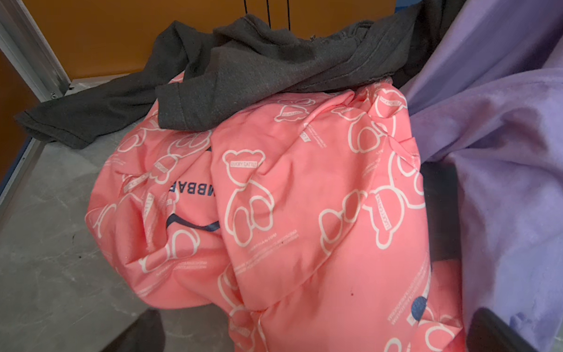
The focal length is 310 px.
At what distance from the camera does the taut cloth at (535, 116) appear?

It's 147 millimeters away.

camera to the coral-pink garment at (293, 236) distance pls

Roughly 180 millimeters from the viewpoint.

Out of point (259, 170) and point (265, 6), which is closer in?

Looks like point (259, 170).

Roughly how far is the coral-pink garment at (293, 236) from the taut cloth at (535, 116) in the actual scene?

approx 145 millimeters

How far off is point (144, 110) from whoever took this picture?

Point (144, 110) sits about 467 millimeters away.

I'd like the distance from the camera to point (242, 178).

199 millimeters or so.

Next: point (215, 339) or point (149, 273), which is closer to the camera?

Point (149, 273).

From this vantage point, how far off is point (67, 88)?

582 millimeters.

